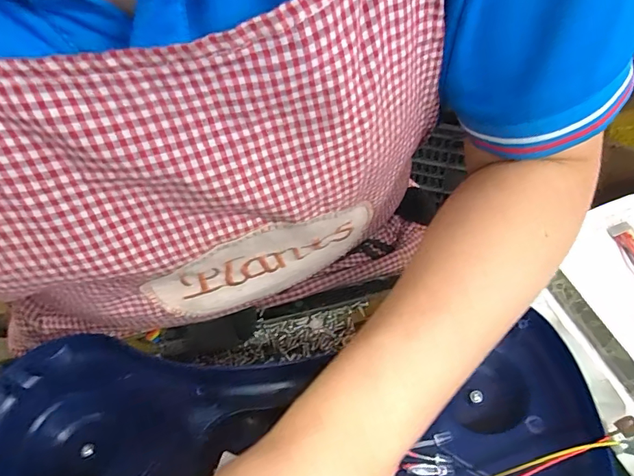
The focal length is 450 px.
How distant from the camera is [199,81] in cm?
15.9

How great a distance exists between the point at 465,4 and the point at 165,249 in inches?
6.42

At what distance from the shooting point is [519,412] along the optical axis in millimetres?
258

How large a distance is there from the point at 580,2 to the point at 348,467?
21.1 cm

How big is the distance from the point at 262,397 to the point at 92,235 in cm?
15.0

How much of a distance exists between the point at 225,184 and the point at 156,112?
0.036 m

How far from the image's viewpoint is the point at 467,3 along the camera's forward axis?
0.176 m

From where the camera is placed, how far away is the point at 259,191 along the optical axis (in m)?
0.190

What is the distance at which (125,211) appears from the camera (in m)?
0.191

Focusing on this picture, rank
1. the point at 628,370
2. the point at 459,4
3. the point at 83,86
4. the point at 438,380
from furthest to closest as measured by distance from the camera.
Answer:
the point at 628,370, the point at 438,380, the point at 459,4, the point at 83,86

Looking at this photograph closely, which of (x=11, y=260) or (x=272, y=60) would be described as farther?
(x=11, y=260)

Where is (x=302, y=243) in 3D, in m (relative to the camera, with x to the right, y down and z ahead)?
(-0.008, 0.003, 0.249)

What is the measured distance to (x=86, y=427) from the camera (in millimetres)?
281

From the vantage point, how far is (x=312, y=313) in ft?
1.111

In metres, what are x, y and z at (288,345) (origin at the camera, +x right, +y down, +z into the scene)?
(-0.020, 0.078, 0.327)

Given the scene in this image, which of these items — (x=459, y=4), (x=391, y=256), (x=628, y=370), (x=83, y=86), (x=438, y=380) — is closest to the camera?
(x=83, y=86)

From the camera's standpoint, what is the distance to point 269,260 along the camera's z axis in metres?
0.255

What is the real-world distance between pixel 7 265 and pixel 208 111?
102mm

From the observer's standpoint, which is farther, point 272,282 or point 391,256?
point 391,256

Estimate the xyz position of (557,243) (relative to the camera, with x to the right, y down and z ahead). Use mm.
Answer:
(123, 3, 218)

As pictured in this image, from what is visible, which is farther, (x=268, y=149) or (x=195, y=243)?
(x=195, y=243)

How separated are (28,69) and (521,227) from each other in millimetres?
209

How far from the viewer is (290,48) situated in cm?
15.3
